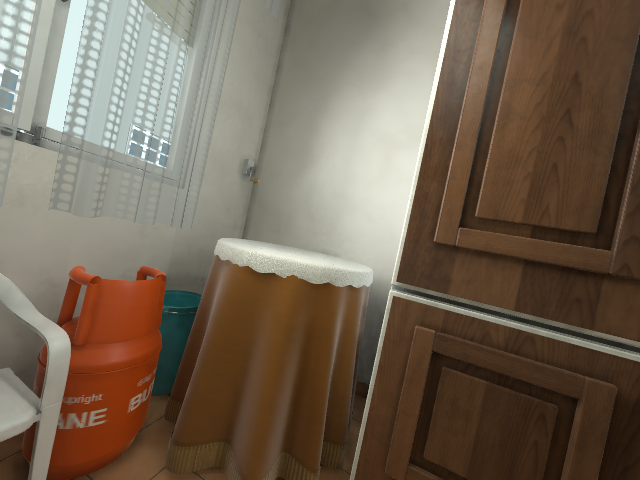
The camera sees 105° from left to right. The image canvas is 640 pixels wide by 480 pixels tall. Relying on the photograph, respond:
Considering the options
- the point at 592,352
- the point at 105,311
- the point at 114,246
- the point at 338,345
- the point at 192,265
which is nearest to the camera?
the point at 592,352

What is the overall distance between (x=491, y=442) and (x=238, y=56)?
1905mm

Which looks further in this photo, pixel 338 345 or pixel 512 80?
pixel 338 345

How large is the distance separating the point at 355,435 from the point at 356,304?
629 millimetres

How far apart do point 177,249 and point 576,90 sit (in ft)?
5.055

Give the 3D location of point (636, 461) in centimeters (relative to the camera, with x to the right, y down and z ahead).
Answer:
(63.1, 44.2, 49.6)

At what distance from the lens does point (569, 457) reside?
523mm

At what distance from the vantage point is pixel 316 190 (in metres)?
1.542

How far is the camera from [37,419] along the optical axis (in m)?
0.571

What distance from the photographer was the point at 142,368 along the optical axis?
2.528ft

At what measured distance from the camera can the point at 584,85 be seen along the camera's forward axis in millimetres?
557

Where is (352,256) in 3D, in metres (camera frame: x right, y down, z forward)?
(0.187, 0.095, 1.433)

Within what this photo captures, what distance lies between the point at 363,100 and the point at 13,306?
1.676 meters

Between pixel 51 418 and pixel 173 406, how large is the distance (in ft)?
1.291

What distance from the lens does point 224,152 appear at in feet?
4.703

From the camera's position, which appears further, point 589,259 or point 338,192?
point 338,192

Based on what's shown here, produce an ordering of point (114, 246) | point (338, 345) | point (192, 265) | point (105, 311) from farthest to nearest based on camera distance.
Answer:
1. point (192, 265)
2. point (114, 246)
3. point (338, 345)
4. point (105, 311)

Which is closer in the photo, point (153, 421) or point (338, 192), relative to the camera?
point (153, 421)

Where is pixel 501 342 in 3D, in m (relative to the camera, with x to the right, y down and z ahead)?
(0.429, 0.242, 0.588)

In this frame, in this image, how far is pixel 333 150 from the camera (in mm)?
1519

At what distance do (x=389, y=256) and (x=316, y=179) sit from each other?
0.643m

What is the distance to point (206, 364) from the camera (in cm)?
78.5

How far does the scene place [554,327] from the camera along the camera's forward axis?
595mm
